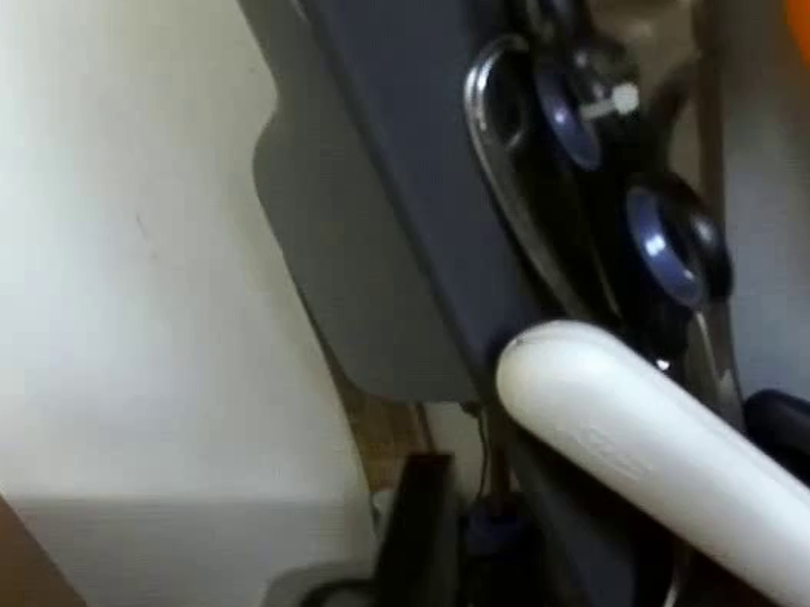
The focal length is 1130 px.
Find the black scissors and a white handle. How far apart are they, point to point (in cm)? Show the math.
Black scissors: pixel (653, 223), depth ≈ 20.4 cm
White handle: pixel (584, 397), depth ≈ 21.9 cm
Difference across the image ≈ 3.4 cm
Depth difference = 21.9 - 20.4 = 1.5 cm
Total distance = √(difference across the image² + depth difference²) = √(3.4² + 1.5²) = 3.7 cm
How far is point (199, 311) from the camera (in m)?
0.32
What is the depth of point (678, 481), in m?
0.23
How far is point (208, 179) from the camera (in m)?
0.28
